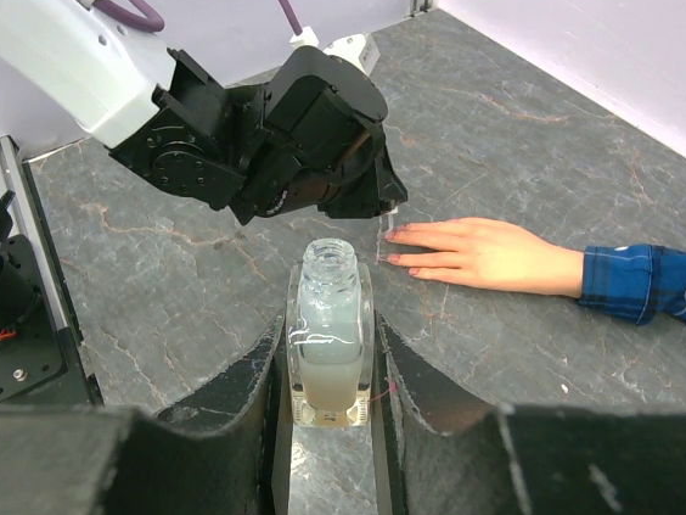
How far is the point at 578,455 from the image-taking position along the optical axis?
33 millimetres

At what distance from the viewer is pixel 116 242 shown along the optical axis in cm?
53.2

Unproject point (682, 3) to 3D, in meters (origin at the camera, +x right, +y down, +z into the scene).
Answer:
(0.387, -0.290, 0.539)

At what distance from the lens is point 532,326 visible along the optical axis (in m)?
0.452

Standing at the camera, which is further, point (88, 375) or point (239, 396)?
point (88, 375)

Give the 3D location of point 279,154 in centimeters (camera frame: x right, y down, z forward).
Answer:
(-4.2, -6.9, 31.6)

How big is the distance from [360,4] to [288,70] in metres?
0.626

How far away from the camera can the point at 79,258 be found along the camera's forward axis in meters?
0.521

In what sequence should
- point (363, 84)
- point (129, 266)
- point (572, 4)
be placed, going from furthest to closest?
point (572, 4), point (129, 266), point (363, 84)

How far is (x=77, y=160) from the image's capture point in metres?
0.621

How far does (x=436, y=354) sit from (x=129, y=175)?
1.430 feet

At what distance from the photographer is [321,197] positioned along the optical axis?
1.212ft

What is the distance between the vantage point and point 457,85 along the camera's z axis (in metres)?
0.690

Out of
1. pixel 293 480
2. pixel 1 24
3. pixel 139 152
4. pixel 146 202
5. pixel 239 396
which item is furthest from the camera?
pixel 146 202

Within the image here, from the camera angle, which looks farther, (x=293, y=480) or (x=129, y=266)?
(x=129, y=266)

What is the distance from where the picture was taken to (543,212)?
1.764 feet

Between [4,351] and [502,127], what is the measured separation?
621mm

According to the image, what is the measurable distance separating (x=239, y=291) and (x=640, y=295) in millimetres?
373

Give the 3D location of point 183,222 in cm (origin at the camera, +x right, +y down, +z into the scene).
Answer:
(-18.5, -4.1, 54.8)

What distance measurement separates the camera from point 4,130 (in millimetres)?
652

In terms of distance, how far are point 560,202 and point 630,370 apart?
205mm

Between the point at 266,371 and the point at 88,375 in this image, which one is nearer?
the point at 266,371

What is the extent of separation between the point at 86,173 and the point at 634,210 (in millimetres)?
665
